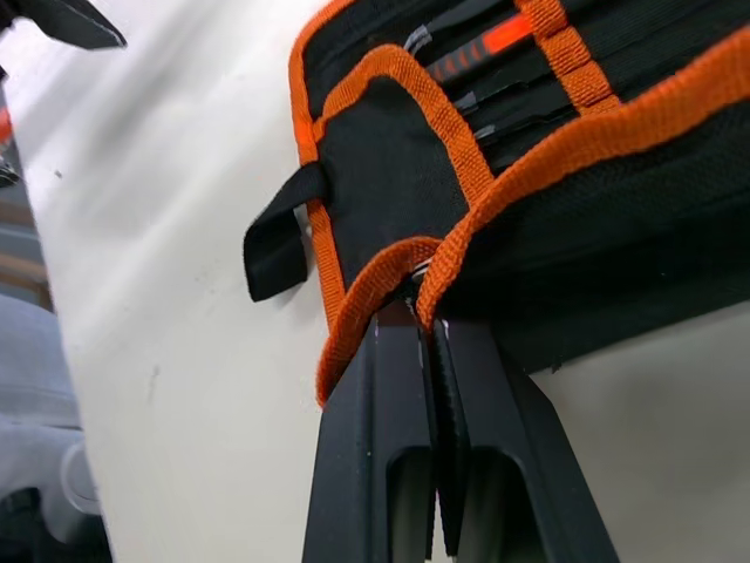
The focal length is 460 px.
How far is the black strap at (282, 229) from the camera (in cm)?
17.4
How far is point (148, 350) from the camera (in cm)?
20.7
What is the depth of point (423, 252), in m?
0.096
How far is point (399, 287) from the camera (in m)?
0.096
